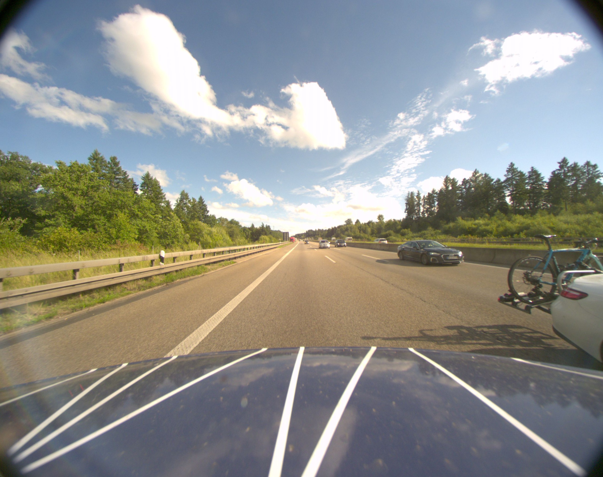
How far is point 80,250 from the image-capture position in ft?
50.4

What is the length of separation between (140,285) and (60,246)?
14.3 meters

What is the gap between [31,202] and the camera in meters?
37.1

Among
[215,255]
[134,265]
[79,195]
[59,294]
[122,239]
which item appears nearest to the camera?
[59,294]

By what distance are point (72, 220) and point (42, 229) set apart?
377 cm

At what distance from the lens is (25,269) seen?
767 centimetres

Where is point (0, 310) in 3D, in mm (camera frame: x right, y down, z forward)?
(-5527, 1271, 3869)

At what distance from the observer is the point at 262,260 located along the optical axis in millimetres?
17518

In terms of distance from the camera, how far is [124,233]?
17.6 m

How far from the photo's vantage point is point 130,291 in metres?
6.69

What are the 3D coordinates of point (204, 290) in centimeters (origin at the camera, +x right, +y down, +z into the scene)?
(-348, 176, 749)

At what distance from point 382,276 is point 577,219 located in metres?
85.3

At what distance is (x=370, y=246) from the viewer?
109 feet

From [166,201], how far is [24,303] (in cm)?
8479

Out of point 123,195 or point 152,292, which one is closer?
point 152,292

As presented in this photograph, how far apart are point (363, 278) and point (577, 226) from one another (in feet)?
243

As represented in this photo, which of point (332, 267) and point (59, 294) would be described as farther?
point (332, 267)

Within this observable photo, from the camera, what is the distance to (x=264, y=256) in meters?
21.9

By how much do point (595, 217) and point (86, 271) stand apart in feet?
314

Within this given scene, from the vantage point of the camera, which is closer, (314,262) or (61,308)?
(61,308)

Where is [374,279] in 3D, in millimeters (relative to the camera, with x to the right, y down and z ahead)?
(2894, 1576, 8568)

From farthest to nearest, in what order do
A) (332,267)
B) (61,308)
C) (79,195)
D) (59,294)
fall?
(79,195) → (332,267) → (61,308) → (59,294)

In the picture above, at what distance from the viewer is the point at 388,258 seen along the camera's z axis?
16897 millimetres
